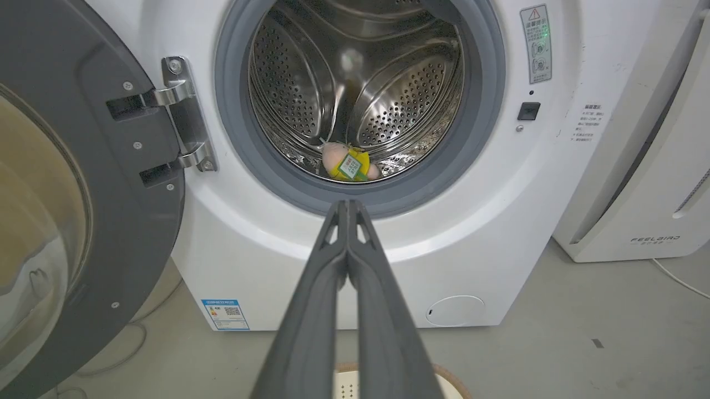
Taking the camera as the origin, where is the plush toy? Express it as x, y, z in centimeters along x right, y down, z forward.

(-1.1, -6.0, 50.2)

